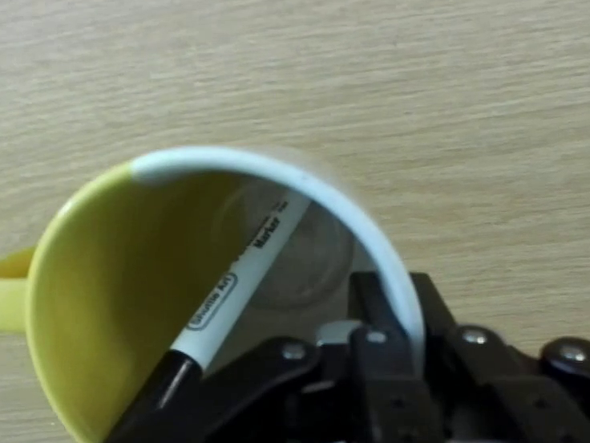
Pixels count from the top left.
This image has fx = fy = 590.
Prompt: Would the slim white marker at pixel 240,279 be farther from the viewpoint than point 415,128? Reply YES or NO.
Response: NO.

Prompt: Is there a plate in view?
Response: No, there is no plate in view.

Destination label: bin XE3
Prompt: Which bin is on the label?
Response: The label says bin XE3.

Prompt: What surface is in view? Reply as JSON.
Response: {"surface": "light wood-grain tabletop"}

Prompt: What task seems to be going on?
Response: The gripper seems to be putting a marker into a mug or taking it out.

